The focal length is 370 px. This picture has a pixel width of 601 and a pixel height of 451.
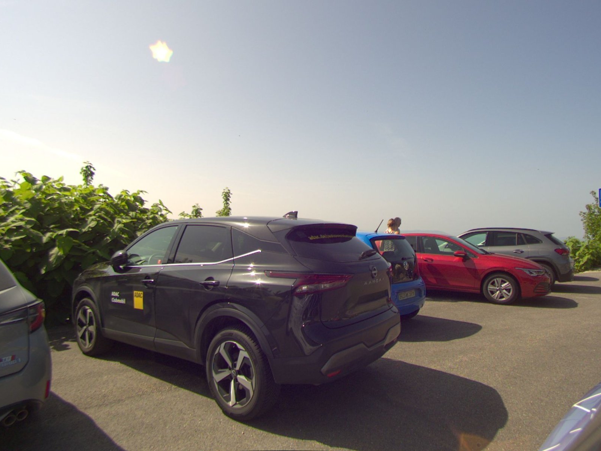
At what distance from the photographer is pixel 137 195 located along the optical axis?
318 inches

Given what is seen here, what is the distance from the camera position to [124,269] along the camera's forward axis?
13.5 ft

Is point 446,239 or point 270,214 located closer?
point 270,214

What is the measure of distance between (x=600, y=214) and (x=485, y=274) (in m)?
20.7

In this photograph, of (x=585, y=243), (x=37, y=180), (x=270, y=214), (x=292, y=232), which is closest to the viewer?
(x=292, y=232)

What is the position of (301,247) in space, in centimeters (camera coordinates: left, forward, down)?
(-1, 289, 16)

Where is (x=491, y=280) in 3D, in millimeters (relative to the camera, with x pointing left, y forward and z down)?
(-3916, 7859, 1089)

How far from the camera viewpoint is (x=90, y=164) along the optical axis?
1159 cm

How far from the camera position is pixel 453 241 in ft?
28.0

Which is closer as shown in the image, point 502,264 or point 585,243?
point 502,264

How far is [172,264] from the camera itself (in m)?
3.72

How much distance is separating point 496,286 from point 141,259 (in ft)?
22.8

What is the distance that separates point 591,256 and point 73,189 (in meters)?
19.5

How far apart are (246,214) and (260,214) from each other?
18 centimetres

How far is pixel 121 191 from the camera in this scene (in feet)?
23.4

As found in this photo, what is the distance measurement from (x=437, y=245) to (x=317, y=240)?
24.7ft

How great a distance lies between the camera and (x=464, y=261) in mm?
8153

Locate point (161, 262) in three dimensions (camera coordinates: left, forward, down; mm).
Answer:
(1440, 3809, 371)

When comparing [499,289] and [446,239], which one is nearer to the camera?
[499,289]

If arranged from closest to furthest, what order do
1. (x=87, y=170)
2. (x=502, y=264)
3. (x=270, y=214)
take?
(x=270, y=214)
(x=502, y=264)
(x=87, y=170)

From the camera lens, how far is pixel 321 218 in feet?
11.9

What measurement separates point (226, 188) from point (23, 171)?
28.0 feet

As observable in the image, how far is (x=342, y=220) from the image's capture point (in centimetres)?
373
